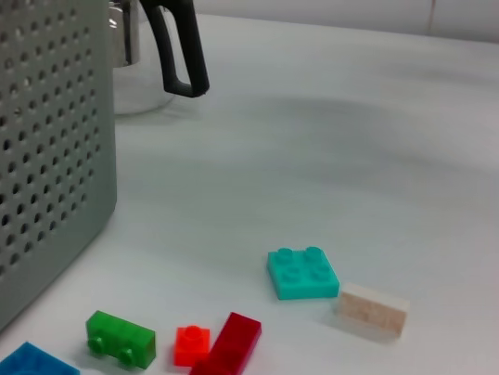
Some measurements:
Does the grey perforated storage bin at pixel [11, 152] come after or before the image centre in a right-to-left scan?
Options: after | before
after
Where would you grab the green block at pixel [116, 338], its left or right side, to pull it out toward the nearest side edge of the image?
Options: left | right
left
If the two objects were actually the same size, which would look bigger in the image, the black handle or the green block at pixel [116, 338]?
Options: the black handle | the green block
the green block
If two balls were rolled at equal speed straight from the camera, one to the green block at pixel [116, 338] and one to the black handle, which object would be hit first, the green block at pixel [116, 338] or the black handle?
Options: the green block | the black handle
the green block
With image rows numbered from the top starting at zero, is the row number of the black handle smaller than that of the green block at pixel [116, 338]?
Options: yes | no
yes
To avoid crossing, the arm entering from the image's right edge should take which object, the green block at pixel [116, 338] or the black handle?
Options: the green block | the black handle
the black handle
